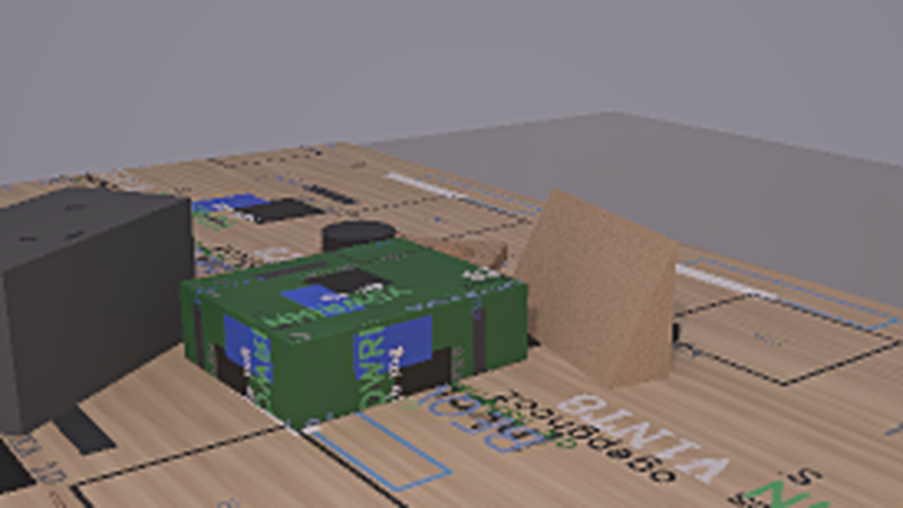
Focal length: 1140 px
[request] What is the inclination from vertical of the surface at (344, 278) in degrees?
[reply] 90
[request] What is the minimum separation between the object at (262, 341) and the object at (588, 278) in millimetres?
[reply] 18
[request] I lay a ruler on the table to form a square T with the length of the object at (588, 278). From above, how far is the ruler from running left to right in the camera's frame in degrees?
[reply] 23
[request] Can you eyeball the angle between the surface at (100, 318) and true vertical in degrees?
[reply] 0
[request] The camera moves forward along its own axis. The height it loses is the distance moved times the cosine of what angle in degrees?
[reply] 74
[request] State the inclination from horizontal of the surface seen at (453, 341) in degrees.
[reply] 90
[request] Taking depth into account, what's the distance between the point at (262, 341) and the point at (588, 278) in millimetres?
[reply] 170
